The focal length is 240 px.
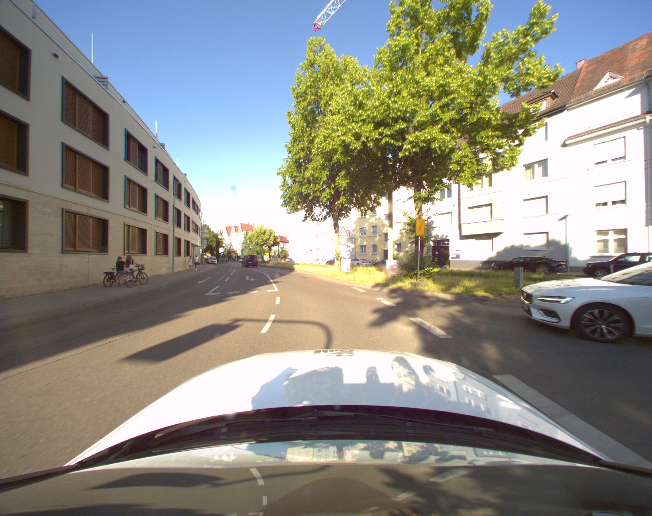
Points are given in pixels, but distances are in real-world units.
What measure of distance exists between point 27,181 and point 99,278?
18.5 feet

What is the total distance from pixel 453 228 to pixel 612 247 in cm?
1207

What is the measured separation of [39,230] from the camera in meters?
10.2

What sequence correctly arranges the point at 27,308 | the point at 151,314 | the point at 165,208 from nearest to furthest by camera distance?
the point at 151,314 → the point at 27,308 → the point at 165,208

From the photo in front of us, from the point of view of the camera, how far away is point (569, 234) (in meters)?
19.7

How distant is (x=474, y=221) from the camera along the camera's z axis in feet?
83.3

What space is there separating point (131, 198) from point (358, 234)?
30.9 m

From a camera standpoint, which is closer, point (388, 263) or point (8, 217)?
point (8, 217)

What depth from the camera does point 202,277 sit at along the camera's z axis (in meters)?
20.0

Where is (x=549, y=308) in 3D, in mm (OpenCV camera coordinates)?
(4088, 953, 4542)

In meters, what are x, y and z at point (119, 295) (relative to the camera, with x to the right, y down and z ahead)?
(-8.62, 1.56, 9.97)

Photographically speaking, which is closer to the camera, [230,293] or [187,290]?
[230,293]

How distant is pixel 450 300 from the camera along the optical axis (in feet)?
26.1

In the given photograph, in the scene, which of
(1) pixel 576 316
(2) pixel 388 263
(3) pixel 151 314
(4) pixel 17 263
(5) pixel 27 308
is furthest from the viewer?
(2) pixel 388 263

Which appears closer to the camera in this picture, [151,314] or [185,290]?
[151,314]

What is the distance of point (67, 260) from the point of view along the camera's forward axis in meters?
11.5

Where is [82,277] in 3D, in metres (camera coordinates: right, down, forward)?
(-12.57, 1.06, 12.37)

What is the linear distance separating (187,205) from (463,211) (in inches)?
1289

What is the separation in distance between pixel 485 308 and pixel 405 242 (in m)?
27.8

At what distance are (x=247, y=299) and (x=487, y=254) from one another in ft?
81.8

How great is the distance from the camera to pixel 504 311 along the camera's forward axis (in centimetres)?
619

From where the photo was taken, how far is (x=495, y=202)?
2343 centimetres

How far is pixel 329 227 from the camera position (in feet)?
162
